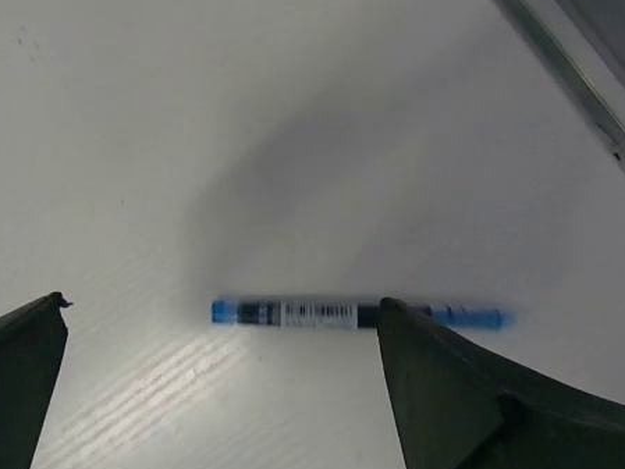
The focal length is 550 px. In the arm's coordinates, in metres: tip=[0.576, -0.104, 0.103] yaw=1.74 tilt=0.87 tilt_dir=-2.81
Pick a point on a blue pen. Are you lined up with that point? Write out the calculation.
Blue pen: at (230, 311)
Going straight down, the gripper lands at: (263, 284)
Offset right in the image ≈ -0.014 m
Offset up in the image ≈ -0.012 m
Image right, in the arm's axes = (cos(yaw), sin(yaw)) = (cos(1.74), sin(1.74)) = (-0.168, 0.986)
Image up, in the arm's axes = (-sin(yaw), cos(yaw)) = (-0.986, -0.168)
Move = offset right · image right + offset up · image up = -0.014 · (-0.168, 0.986) + (-0.012) · (-0.986, -0.168) = (0.014, -0.012) m
Target = tip + move = (0.576, -0.104) + (0.014, -0.012) = (0.590, -0.116) m
Distance to move = √(0.014² + (-0.012)²) = 0.018 m
Lined up (within 0.02 m)? 0.018 < 0.02, so yes
